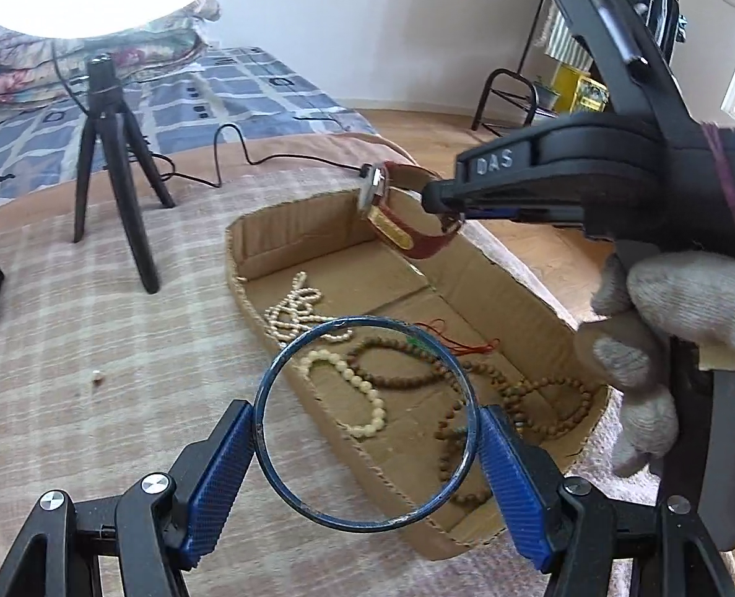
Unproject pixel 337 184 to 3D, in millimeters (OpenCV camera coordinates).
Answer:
(-37, -140, 454)

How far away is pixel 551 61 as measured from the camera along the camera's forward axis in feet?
5.36

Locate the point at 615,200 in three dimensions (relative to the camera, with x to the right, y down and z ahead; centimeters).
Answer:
(7.5, -3.0, 9.6)

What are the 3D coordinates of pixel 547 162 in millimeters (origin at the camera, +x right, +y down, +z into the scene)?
(52, -40, 97)

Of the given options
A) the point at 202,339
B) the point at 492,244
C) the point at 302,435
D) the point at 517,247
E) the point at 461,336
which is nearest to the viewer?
the point at 302,435

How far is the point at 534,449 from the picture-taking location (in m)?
0.09

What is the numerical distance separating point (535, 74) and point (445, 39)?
21.78 inches

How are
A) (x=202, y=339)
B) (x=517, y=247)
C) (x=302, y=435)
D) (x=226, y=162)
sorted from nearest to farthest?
1. (x=302, y=435)
2. (x=202, y=339)
3. (x=226, y=162)
4. (x=517, y=247)

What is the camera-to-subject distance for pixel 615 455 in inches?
4.47

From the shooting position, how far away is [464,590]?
0.17 meters

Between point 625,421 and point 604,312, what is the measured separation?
4.1cm

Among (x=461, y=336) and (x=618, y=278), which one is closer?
(x=618, y=278)

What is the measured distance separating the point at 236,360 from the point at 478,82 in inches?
85.47

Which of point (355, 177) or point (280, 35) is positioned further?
point (280, 35)

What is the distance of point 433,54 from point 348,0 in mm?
550

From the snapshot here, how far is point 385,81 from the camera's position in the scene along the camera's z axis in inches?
65.33

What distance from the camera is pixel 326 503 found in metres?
0.20

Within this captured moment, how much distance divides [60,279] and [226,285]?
17.1 cm

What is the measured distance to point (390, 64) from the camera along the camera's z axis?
159.4 cm

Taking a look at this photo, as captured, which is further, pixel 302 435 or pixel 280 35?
pixel 280 35

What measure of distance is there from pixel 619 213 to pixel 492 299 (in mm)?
200

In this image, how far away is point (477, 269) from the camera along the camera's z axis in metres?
0.30

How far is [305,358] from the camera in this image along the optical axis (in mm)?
260
